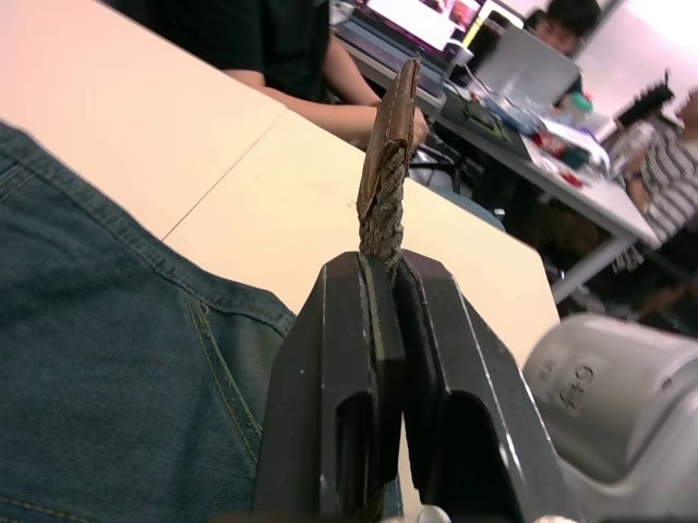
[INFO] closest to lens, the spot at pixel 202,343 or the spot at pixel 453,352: the spot at pixel 453,352
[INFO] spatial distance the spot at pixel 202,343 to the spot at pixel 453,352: 23.6 cm
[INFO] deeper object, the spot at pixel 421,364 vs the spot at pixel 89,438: the spot at pixel 89,438
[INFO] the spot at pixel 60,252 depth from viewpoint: 24.2 cm
